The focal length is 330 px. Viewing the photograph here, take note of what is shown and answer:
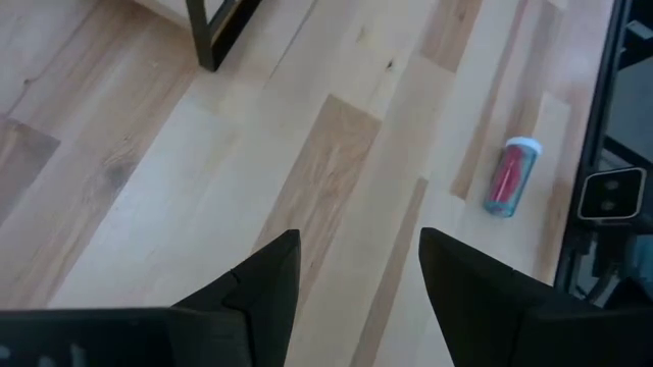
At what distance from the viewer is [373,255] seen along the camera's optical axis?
0.236m

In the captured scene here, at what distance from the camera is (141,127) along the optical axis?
211mm

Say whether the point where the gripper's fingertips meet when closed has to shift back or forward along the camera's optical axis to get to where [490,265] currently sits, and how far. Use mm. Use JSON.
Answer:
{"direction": "back", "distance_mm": 33}

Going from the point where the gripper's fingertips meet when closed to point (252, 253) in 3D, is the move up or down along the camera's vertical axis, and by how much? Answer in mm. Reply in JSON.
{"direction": "down", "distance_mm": 24}

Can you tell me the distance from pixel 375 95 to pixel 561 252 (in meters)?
0.207

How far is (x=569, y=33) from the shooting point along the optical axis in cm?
33.3

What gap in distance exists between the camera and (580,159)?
30.6 centimetres

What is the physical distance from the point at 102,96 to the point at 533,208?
33.5 centimetres

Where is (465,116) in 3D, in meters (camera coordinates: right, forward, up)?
(0.115, 0.279, 0.060)

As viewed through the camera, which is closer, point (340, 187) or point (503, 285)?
point (503, 285)

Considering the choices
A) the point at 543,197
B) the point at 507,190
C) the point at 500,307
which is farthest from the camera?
the point at 543,197

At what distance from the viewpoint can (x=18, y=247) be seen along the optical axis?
0.601ft

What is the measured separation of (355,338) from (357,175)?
113 mm

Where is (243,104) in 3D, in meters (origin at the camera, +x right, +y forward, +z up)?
(-0.061, 0.232, 0.058)

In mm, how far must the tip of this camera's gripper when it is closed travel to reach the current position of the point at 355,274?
128

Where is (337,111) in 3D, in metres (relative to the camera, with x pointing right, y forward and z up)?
(0.006, 0.250, 0.057)

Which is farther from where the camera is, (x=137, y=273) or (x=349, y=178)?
(x=349, y=178)

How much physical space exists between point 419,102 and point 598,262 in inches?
7.43

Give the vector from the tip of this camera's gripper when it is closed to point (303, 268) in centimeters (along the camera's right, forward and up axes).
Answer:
(-2.8, 11.2, -3.6)

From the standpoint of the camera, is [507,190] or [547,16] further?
[547,16]

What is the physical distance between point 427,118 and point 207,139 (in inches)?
6.68

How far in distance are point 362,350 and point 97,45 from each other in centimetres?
26.7

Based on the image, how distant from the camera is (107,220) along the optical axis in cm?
19.7

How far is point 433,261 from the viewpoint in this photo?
94 millimetres

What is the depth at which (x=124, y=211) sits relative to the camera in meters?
0.200

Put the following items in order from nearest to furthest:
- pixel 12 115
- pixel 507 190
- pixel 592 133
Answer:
pixel 12 115
pixel 507 190
pixel 592 133

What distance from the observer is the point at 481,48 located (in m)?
0.298
